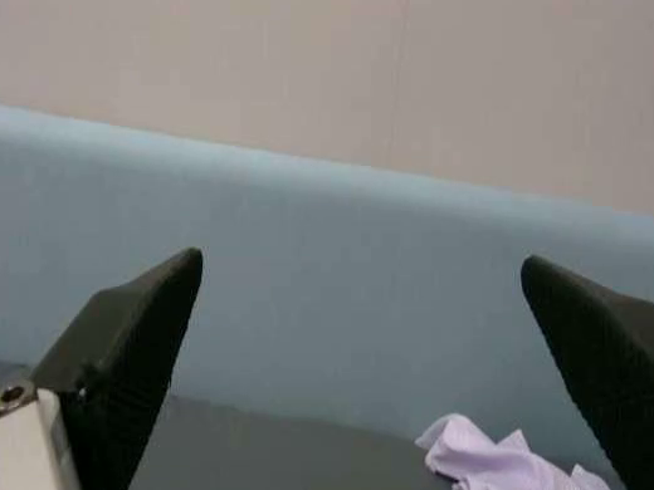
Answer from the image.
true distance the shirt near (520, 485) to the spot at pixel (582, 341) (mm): 512
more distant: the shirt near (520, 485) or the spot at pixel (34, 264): spot at pixel (34, 264)
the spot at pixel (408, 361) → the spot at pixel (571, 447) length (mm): 337
